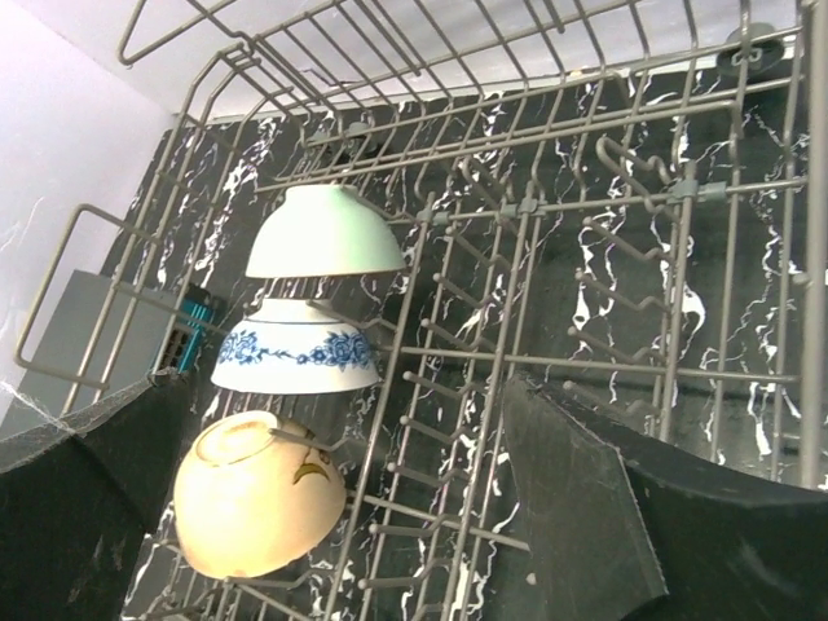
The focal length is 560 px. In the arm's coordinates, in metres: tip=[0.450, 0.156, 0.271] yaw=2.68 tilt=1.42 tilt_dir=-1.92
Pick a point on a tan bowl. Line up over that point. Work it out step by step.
Tan bowl: pixel (258, 494)
Spot straight below the gripper: (606, 512)
Gap right in the image ≈ -0.166 m
Gap up in the image ≈ 0.012 m
Image right, in the arm's axes = (cos(yaw), sin(yaw)) = (cos(2.68), sin(2.68)) = (-0.895, 0.445)
Image up, in the arm's axes = (-sin(yaw), cos(yaw)) = (-0.445, -0.895)
Move = gap right · image right + gap up · image up = -0.166 · (-0.895, 0.445) + 0.012 · (-0.445, -0.895) = (0.143, -0.085) m
New position = tip + move = (0.450, 0.156) + (0.143, -0.085) = (0.593, 0.071) m
Distance to move = √(0.143² + (-0.085)²) = 0.166 m
Lined up before the move (within 0.02 m)? 0.166 ≥ 0.02, so no
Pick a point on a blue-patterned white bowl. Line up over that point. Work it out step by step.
Blue-patterned white bowl: pixel (295, 352)
Spot straight below the gripper: (606, 512)
Gap right in the image ≈ -0.137 m
Gap up in the image ≈ 0.095 m
Image right, in the arm's axes = (cos(yaw), sin(yaw)) = (cos(2.68), sin(2.68)) = (-0.895, 0.445)
Image up, in the arm's axes = (-sin(yaw), cos(yaw)) = (-0.445, -0.895)
Move = gap right · image right + gap up · image up = -0.137 · (-0.895, 0.445) + 0.095 · (-0.445, -0.895) = (0.080, -0.146) m
New position = tip + move = (0.450, 0.156) + (0.080, -0.146) = (0.530, 0.010) m
Distance to move = √(0.080² + (-0.146)²) = 0.166 m
Lined up before the move (within 0.02 m)? 0.166 ≥ 0.02, so no
